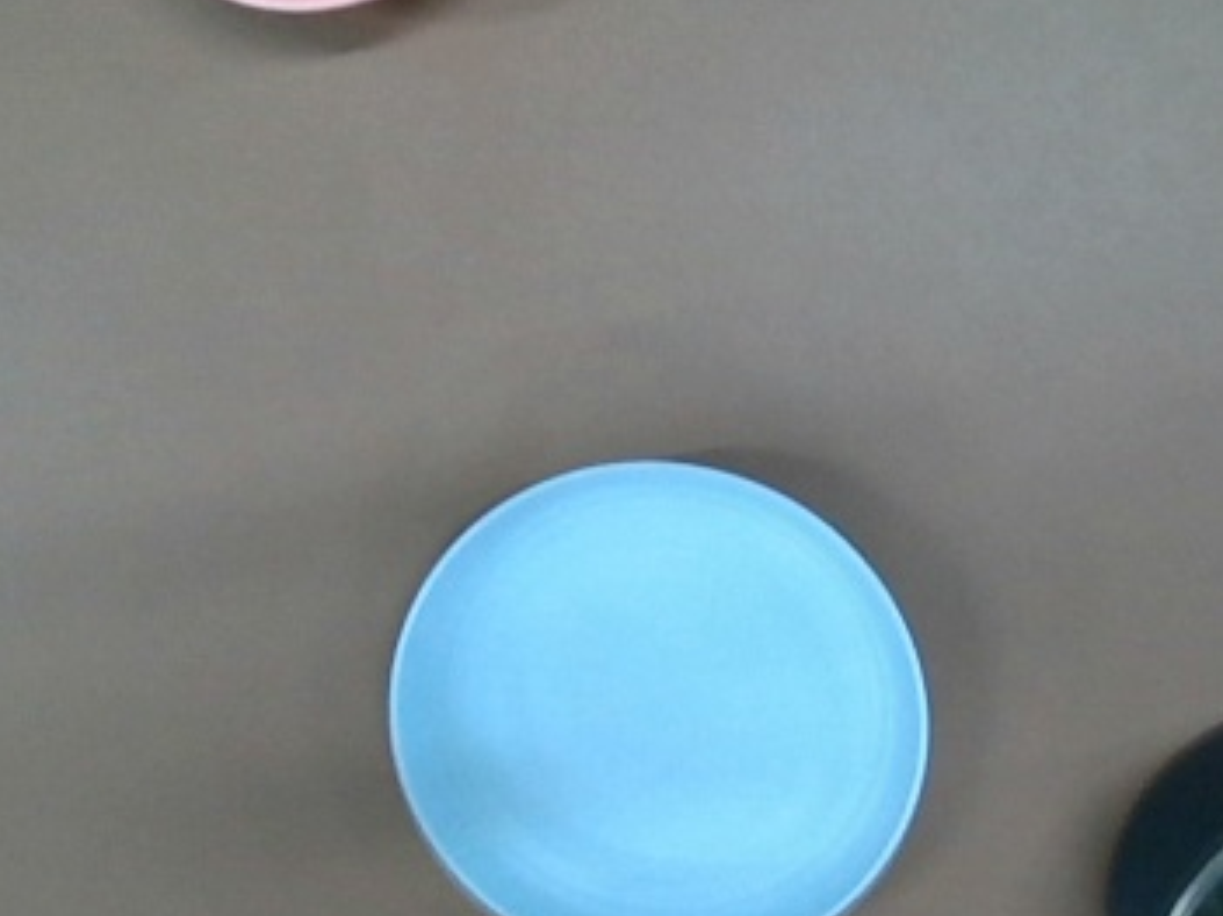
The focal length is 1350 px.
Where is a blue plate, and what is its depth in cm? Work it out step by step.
Position in the image: (663, 708)
Opposite edges: (388, 717), (928, 717)
Span in the image = 928 − 388 = 540 px
Real span ≈ 19.8 cm
Distance from the camera = focal length × real span ÷ span in the image = 1350 × 19.8 ÷ 540 = 49.5 cm
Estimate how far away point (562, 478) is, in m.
0.49
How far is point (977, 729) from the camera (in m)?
0.51
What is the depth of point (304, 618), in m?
0.52
